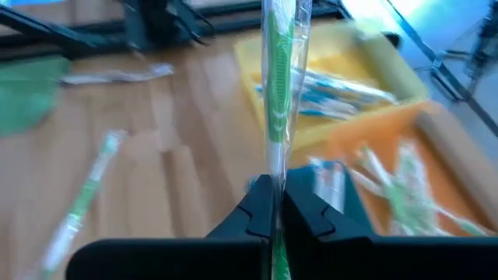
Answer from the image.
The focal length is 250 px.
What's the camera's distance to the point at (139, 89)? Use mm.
That's 421 millimeters.
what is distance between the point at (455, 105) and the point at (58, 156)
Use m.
About 1.964 meters, straight-line.
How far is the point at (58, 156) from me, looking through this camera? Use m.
Its depth is about 0.356 meters.
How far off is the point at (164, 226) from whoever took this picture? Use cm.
About 32.1 centimeters from the camera.
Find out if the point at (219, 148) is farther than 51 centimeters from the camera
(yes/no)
no
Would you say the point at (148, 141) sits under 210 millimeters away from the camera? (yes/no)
no
